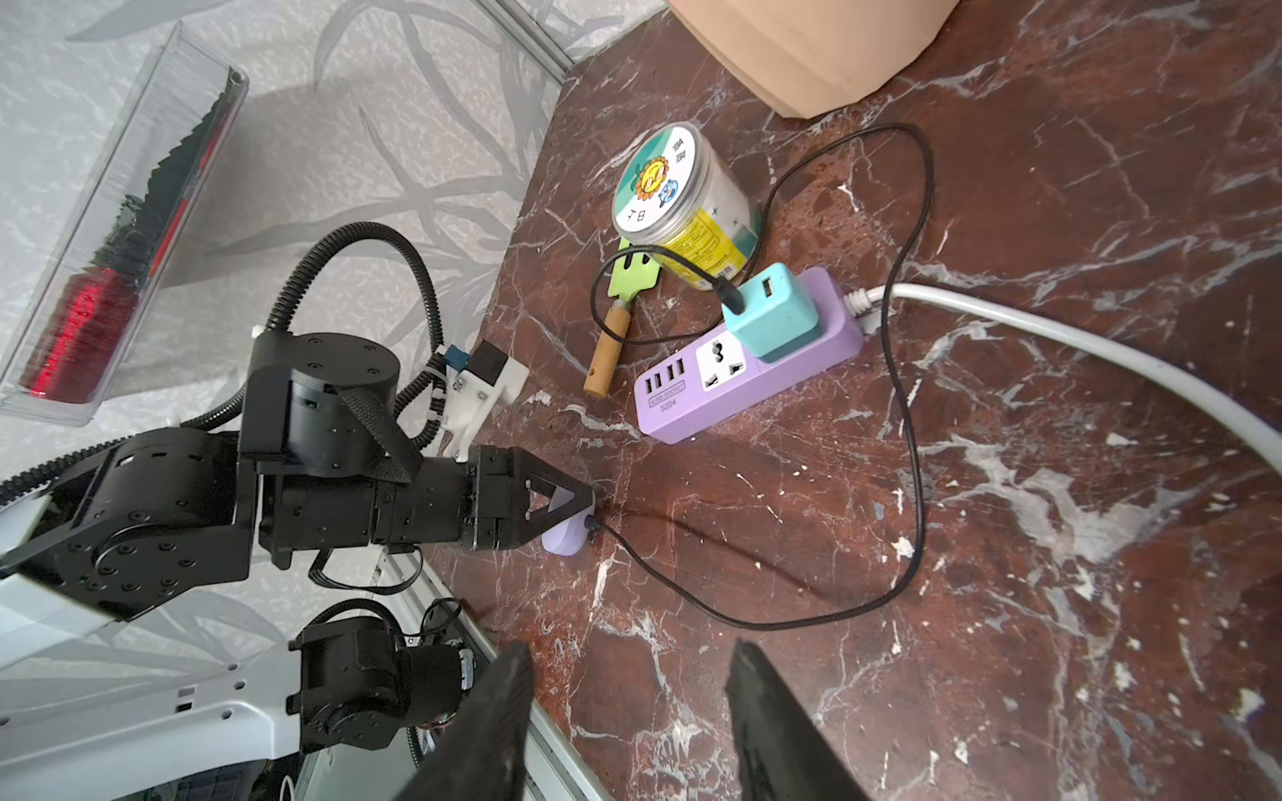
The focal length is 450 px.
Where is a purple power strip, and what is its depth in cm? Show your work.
Position in the image: (710, 379)
Endpoints: (721, 325), (761, 400)
Size in the image = sqrt((761 - 721)^2 + (400 - 325)^2) = 85 px
Real size ≈ 5.6 cm
Depth = focal length * real size / size in the image = 450 * 5.6 / 85 = 29.6 cm
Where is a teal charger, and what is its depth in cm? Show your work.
Position in the image: (776, 326)
Endpoints: (747, 281), (793, 350)
Size in the image = sqrt((793 - 747)^2 + (350 - 281)^2) = 83 px
Real size ≈ 4.9 cm
Depth = focal length * real size / size in the image = 450 * 4.9 / 83 = 26.6 cm
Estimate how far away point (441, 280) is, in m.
0.690
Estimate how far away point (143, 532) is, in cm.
21.2
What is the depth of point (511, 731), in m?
0.080
